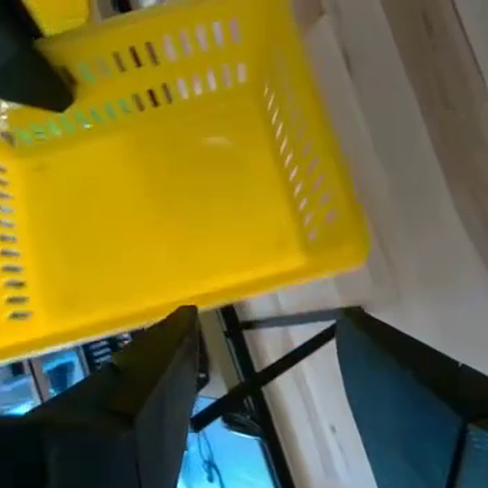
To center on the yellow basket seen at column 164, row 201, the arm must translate left.
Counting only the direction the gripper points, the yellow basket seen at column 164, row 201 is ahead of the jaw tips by 13.0 cm.
